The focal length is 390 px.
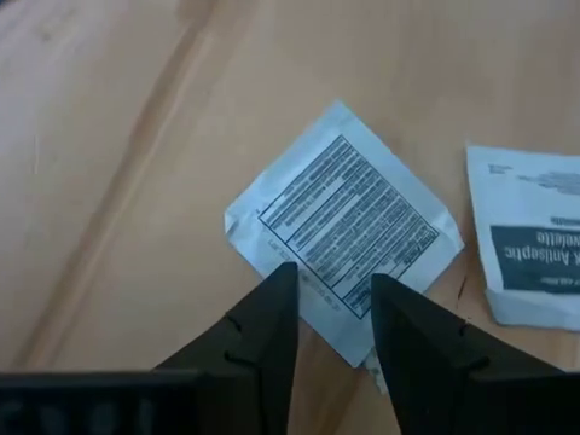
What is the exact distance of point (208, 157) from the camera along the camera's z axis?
0.114 metres

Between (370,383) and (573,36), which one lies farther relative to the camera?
(573,36)

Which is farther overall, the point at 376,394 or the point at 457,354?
the point at 376,394

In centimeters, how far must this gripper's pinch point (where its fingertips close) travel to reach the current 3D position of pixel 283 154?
4.2

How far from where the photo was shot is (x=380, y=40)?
0.131 metres

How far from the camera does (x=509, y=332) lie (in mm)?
110

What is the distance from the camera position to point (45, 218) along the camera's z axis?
0.345ft

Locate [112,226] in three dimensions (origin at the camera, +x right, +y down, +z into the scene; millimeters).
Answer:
(-48, 2, 106)

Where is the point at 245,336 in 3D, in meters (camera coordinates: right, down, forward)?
(-0.008, 0.021, 0.069)

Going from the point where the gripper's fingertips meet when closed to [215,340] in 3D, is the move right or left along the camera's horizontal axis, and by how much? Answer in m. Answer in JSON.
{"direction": "left", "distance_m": 0.025}

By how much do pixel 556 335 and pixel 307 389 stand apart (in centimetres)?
7.4

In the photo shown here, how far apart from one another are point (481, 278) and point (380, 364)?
40mm

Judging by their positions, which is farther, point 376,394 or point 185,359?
point 376,394

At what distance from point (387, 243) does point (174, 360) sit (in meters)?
0.070

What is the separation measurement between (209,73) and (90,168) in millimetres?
45

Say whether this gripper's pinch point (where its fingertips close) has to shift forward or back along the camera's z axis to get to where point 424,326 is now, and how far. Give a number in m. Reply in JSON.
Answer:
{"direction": "back", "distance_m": 0.036}

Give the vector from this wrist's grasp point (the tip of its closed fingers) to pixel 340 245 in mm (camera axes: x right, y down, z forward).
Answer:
(2, -12, 1)

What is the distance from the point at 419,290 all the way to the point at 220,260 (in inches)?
2.22

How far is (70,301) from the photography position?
100 mm

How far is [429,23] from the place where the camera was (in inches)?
5.30

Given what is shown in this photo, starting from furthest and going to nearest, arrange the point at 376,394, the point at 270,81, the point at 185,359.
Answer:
the point at 270,81 → the point at 376,394 → the point at 185,359

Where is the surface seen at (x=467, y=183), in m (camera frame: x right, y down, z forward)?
(0.055, -0.011, 0.121)

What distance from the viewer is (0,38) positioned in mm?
117

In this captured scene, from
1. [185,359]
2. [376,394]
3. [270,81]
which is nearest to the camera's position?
[185,359]

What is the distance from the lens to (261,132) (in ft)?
0.386

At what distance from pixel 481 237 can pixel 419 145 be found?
0.034 m

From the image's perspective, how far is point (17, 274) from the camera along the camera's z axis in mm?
101
